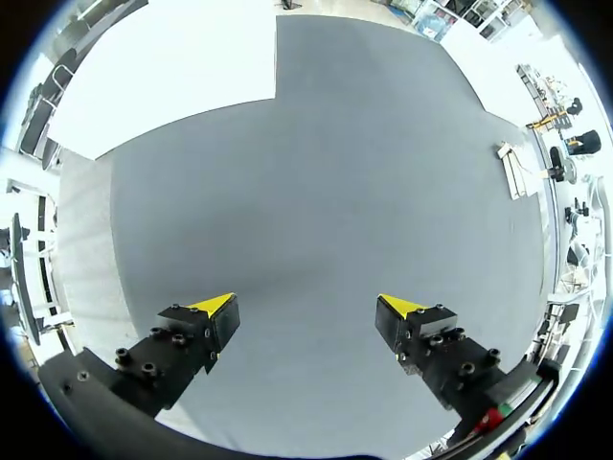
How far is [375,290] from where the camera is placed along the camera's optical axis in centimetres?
25.8

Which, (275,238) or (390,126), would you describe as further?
(390,126)

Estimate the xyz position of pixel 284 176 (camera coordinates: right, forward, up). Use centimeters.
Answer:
(-2.7, 25.4, 6.6)

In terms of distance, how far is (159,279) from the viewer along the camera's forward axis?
0.730ft

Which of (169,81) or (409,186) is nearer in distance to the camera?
(169,81)

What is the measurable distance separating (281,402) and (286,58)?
57.8cm

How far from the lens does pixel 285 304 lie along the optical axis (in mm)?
242

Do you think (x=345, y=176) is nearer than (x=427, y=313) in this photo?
No

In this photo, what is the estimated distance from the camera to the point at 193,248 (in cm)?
23.3

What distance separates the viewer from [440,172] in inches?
11.35

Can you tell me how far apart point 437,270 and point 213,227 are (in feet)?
1.109

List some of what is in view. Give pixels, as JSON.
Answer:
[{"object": "small red-and-green tag", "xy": [491, 420]}]

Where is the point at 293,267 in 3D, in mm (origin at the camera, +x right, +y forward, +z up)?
(-16, 247, -49)

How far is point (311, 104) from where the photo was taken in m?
0.267

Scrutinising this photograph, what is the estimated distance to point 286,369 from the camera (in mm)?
235

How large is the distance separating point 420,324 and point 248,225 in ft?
0.712

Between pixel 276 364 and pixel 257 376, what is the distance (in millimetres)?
37

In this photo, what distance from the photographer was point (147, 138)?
9.08 inches
